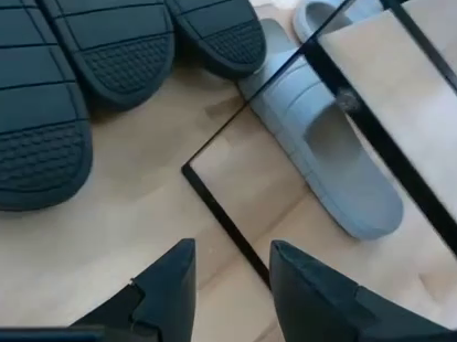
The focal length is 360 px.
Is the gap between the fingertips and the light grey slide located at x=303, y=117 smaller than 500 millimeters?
Yes.
